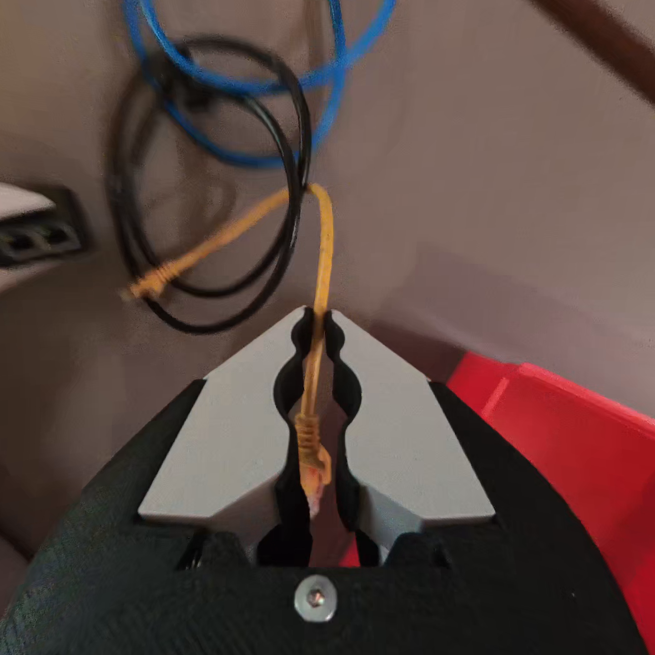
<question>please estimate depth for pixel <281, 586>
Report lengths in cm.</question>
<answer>Its depth is about 4.9cm.</answer>
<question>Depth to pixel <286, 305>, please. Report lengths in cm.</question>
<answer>26.2cm, roughly.</answer>
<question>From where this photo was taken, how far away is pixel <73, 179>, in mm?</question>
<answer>It's about 262mm away.</answer>
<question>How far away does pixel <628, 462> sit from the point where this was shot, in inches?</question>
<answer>Looks like 9.9in.</answer>
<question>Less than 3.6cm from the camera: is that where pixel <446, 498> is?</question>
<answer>no</answer>
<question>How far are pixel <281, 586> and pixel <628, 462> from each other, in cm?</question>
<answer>That's roughly 30.0cm.</answer>
